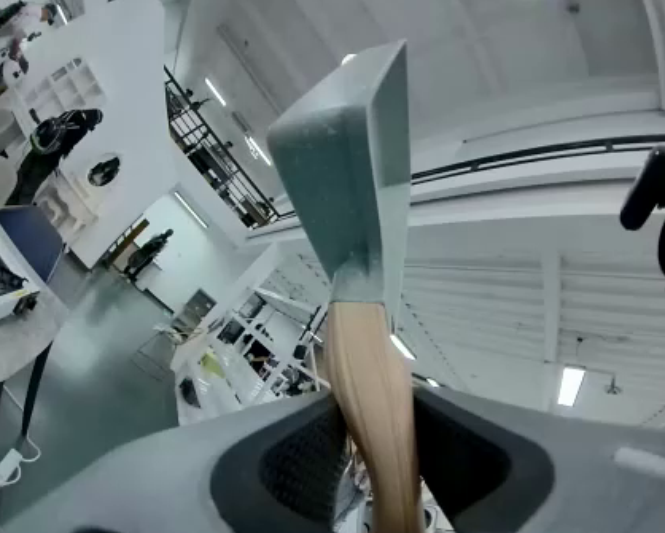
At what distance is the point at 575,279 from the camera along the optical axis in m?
1.130

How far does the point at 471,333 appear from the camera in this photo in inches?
96.05

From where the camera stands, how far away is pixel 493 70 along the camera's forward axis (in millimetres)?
2315

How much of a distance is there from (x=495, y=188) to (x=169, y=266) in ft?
19.112

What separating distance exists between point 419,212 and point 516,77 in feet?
9.414

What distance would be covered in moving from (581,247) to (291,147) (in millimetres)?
1482

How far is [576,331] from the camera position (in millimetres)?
1340

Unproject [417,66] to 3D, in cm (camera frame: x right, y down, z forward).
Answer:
(118.0, -313.4, 293.8)

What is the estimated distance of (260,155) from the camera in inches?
232.63

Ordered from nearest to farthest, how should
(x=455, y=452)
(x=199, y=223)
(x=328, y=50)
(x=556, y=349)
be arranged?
(x=455, y=452) < (x=556, y=349) < (x=328, y=50) < (x=199, y=223)

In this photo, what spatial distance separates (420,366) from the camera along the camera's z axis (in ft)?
12.257

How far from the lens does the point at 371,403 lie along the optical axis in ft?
0.253

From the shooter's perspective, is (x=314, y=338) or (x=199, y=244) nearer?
(x=314, y=338)

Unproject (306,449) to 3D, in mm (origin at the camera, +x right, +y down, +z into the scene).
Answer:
(-11, 60, 68)

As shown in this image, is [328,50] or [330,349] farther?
[328,50]

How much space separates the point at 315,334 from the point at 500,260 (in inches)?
59.39

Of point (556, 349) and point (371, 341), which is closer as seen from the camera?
point (371, 341)

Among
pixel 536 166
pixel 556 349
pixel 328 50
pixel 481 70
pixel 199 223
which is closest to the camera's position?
pixel 536 166

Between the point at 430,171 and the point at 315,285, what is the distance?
272.7 centimetres

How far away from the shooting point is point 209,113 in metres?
4.914

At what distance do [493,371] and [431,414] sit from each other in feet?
11.976

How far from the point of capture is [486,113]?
2.772m

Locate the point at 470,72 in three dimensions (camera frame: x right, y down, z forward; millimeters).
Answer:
(1847, -2854, 2548)
